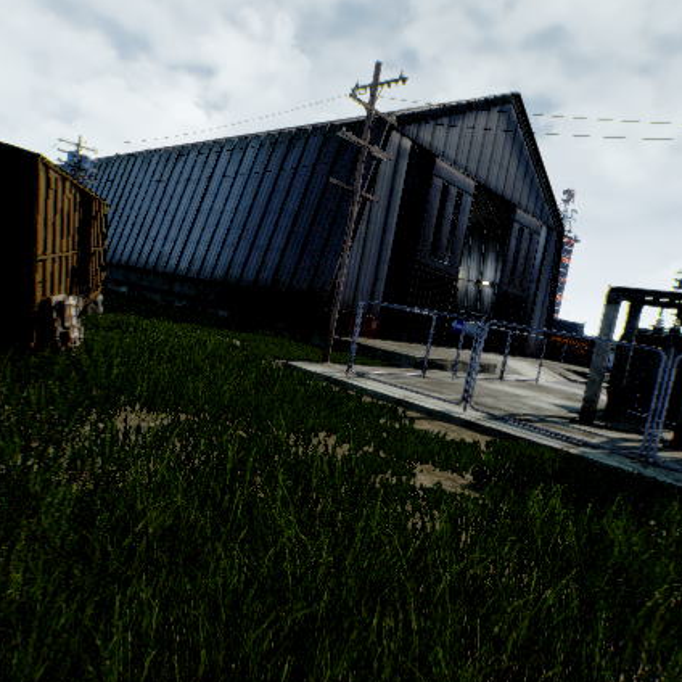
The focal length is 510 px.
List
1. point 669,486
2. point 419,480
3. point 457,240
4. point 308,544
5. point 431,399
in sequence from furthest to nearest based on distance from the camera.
1. point 457,240
2. point 431,399
3. point 669,486
4. point 419,480
5. point 308,544

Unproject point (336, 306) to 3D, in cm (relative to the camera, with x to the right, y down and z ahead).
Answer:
(-11, -112, 1681)

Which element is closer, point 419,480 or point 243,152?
point 419,480

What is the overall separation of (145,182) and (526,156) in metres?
28.9

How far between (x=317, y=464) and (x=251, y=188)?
2840 centimetres

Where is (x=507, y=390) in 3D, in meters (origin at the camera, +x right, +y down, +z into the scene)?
(6.07, 1.79, 18.49)

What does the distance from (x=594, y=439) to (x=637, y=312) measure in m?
5.34

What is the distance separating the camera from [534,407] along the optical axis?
48.8 feet

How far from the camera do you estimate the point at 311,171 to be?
27875 mm

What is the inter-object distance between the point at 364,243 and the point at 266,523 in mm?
23061

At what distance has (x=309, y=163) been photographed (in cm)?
2835

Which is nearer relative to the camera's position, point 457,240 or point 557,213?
point 457,240

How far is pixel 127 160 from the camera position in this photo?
147 ft

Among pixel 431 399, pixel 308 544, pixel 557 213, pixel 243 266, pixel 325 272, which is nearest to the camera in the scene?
pixel 308 544

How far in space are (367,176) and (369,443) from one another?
19744 millimetres

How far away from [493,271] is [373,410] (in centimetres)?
4011

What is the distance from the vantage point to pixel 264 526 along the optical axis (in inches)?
156

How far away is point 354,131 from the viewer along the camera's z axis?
2671 centimetres

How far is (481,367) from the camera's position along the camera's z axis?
23869 mm

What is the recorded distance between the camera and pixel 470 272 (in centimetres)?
4858

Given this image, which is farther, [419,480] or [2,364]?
[2,364]

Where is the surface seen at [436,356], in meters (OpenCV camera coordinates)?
(4.23, 0.68, 22.50)

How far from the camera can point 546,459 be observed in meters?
8.51
